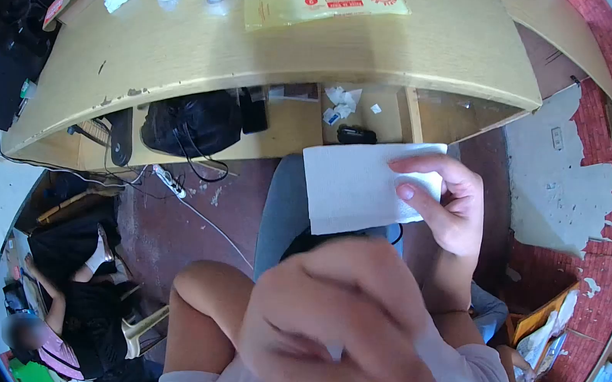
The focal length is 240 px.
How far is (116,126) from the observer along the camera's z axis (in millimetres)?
672

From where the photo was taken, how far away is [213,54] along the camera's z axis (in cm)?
21.6

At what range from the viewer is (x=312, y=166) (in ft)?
0.645

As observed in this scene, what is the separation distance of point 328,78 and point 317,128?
462mm

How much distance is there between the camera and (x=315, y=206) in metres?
0.206

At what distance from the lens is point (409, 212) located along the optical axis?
196 mm

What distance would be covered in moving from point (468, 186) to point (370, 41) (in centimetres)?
17.8

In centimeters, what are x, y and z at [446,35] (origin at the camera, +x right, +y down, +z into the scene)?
(17.3, -19.2, 20.6)

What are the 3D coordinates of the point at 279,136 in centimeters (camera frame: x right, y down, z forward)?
(-8.0, -16.5, 70.0)

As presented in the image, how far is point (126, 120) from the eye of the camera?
26.82 inches

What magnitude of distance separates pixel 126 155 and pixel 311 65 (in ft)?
2.721

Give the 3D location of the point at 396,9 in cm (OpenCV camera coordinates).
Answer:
(10.7, -21.6, 20.4)

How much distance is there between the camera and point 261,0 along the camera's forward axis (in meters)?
0.207

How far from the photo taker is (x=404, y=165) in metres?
0.177

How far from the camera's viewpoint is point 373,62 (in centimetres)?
21.2

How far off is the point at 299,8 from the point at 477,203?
10.80 inches
